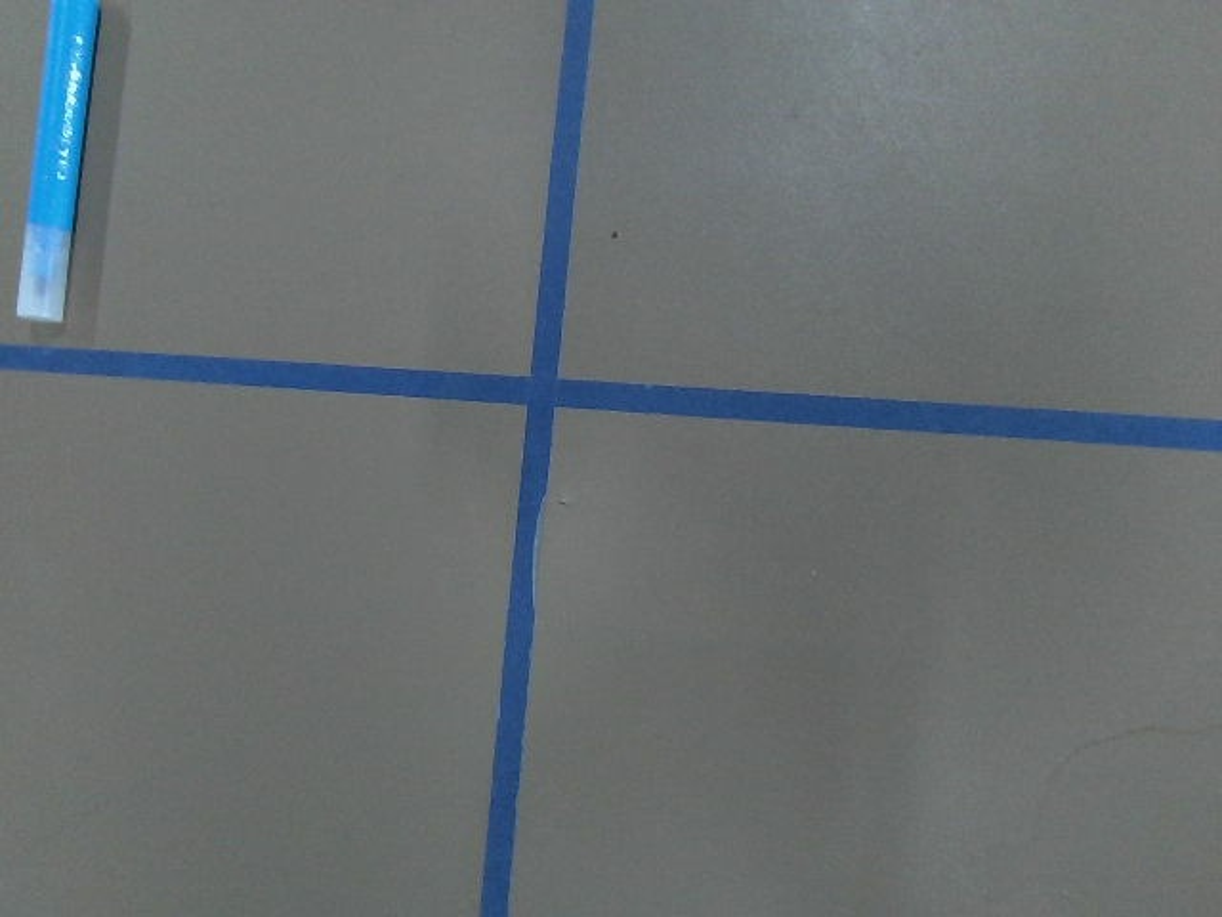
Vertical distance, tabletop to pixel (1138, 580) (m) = 0.000
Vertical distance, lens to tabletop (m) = 0.303
